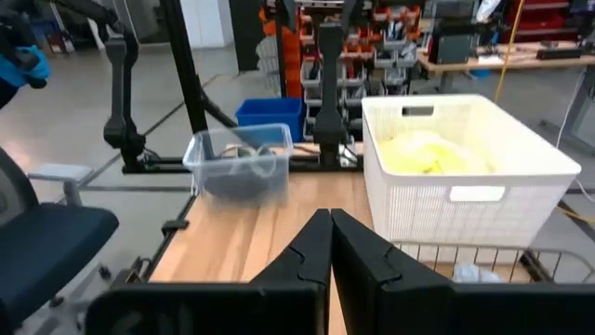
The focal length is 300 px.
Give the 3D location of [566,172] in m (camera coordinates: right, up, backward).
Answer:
(0.395, -0.005, -0.440)

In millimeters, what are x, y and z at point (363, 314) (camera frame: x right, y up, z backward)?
(14, -33, -67)

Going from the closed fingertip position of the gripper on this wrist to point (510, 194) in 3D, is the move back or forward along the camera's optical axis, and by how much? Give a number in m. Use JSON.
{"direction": "forward", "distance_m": 0.359}

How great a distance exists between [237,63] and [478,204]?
485.3cm

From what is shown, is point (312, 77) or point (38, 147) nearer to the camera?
point (312, 77)

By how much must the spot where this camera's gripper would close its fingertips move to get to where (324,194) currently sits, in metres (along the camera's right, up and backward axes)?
(0.058, -0.047, -0.690)

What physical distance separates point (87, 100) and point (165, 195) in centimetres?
298.8

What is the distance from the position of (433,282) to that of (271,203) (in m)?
0.73

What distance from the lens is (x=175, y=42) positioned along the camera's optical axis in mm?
720

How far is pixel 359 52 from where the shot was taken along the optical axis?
2.23 metres

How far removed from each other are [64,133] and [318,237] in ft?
13.93

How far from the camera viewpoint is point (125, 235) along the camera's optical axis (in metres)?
2.00

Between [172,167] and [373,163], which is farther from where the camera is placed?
[172,167]

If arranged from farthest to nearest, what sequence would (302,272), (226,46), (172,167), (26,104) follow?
(226,46) > (26,104) > (172,167) > (302,272)

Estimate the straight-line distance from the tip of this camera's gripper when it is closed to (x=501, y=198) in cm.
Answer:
48.1

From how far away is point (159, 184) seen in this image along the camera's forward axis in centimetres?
252.5

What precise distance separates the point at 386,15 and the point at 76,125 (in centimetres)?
362.1

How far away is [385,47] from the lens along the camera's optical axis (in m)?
2.14

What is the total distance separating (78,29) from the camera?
5443mm

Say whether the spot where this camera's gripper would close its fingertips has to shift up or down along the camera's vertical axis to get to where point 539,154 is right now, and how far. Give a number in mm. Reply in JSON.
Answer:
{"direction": "up", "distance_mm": 45}

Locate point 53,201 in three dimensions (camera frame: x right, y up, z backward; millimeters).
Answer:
(-1149, -151, -1392)

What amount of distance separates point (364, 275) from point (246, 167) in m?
0.65

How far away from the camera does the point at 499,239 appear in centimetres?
52.7

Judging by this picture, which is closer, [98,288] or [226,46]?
[98,288]

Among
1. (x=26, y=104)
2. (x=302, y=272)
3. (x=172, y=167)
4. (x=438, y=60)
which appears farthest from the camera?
(x=26, y=104)

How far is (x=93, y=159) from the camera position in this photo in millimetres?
2854

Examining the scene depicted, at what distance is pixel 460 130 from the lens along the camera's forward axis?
78.0 cm
